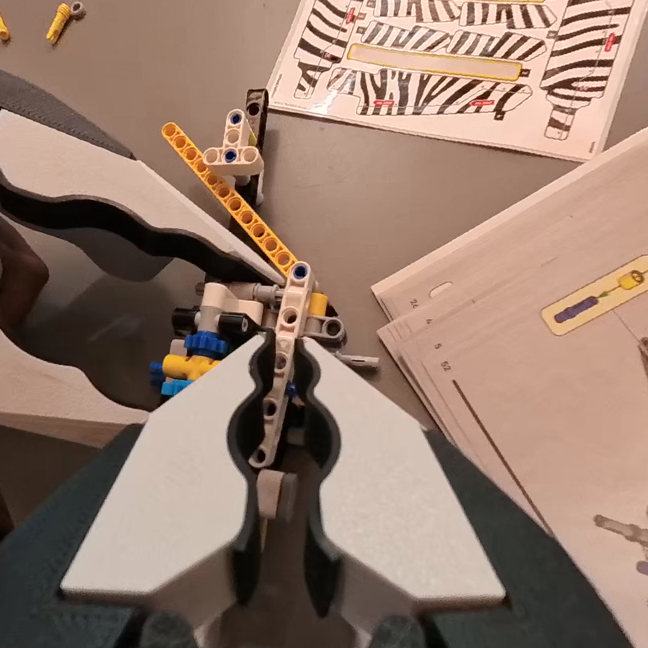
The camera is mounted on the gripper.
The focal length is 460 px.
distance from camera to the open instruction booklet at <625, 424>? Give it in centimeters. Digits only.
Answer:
16.3
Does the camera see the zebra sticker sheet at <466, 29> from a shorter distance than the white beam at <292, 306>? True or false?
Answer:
False.
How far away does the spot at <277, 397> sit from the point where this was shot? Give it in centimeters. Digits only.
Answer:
14.7
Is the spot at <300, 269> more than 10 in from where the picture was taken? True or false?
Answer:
False.
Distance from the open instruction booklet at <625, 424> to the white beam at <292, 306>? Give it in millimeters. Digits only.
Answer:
121
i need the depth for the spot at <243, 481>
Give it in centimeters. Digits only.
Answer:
7.7
